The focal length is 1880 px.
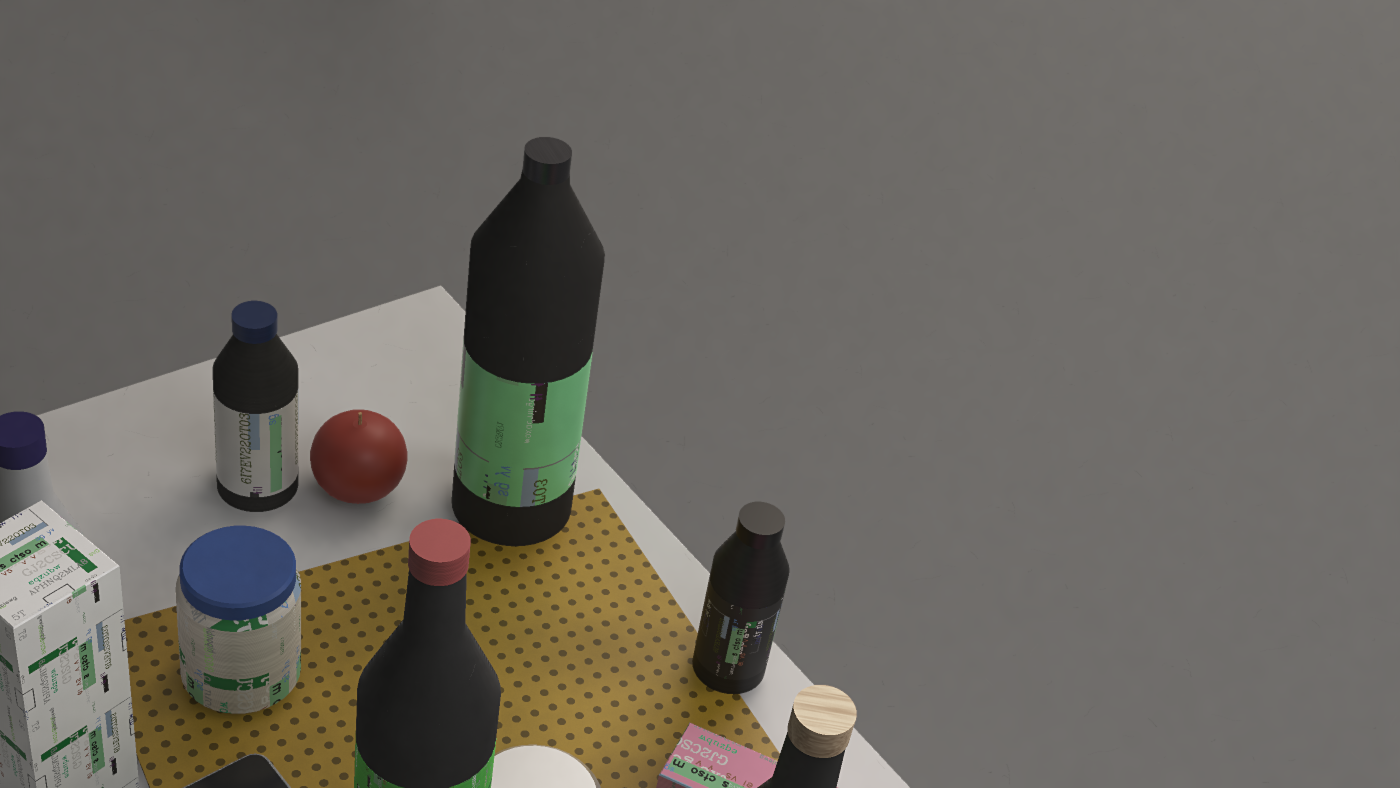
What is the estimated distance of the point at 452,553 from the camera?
921 millimetres

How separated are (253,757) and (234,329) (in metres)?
0.285

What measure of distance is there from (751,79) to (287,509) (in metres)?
2.216

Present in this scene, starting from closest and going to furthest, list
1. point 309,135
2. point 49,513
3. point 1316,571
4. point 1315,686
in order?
1. point 49,513
2. point 1315,686
3. point 1316,571
4. point 309,135

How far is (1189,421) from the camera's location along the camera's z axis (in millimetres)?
2856

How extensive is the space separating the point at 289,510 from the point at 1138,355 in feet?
6.228

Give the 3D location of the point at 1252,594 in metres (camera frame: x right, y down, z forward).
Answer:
(0.761, 0.276, 2.588)

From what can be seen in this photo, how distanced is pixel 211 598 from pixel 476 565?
23.6 cm

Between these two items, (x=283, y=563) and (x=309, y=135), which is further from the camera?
(x=309, y=135)

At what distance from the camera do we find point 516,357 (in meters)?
1.232

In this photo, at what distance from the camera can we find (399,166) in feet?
10.070

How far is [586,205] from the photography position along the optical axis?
3060mm

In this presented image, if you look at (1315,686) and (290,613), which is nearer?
(290,613)

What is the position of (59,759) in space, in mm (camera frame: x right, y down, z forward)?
(-361, 206, 1059)

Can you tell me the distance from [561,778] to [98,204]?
199.1 centimetres

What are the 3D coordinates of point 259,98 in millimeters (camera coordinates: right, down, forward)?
(-741, -497, 3161)

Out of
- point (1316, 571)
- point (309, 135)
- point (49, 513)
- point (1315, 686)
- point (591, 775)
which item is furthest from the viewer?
point (309, 135)

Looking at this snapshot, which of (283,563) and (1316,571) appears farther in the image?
(1316,571)

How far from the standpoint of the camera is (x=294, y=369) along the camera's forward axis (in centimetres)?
129.0

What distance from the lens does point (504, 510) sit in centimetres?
132.3

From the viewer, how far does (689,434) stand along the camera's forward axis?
8.776 feet

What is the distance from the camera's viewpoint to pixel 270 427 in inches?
50.89

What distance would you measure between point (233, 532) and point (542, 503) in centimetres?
23.4
